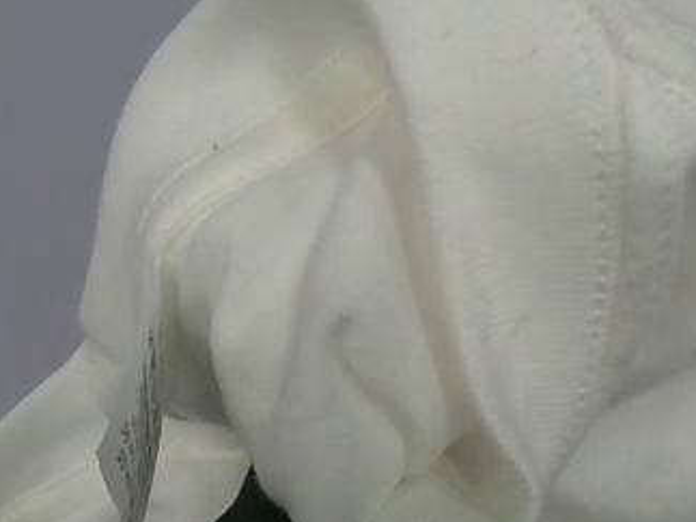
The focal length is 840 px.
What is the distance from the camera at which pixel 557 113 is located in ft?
0.285

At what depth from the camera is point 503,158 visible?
3.43 inches

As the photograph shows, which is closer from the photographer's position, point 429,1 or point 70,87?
point 429,1

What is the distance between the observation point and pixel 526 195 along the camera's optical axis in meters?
0.087

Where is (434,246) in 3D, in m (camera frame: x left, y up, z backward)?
(-0.009, 0.001, -0.086)

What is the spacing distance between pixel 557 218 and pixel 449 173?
12 mm

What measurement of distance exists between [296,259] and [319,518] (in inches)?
1.08

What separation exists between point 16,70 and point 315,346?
455mm

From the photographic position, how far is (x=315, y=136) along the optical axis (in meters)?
0.097

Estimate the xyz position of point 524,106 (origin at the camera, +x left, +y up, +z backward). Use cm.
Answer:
(-1.8, 1.5, -8.7)

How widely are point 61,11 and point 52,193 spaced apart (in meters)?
0.123

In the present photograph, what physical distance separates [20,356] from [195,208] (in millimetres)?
595

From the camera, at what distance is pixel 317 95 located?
97 millimetres

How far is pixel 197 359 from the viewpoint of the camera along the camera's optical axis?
0.097 m

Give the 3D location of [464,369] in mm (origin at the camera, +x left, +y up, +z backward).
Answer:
(-12, -11, -85)

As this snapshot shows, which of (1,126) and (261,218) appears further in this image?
(1,126)

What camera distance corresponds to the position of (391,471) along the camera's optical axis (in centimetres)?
8.6

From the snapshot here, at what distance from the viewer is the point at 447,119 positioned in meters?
0.087

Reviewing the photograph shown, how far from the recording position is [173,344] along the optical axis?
0.098m

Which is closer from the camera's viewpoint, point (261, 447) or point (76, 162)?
point (261, 447)
